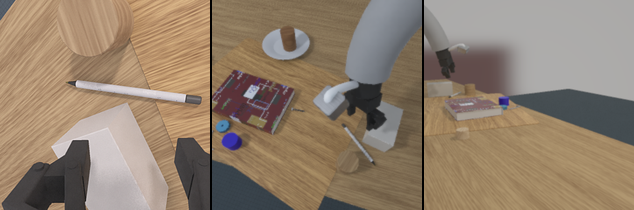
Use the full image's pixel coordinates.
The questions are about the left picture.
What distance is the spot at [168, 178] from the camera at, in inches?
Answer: 9.3
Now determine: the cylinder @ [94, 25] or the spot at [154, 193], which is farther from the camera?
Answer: spot at [154, 193]
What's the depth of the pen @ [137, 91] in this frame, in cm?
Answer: 20.3
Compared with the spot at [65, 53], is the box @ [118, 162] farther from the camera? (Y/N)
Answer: N
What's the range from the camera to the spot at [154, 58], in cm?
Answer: 19.4
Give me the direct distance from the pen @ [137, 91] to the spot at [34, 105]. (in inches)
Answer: 5.2
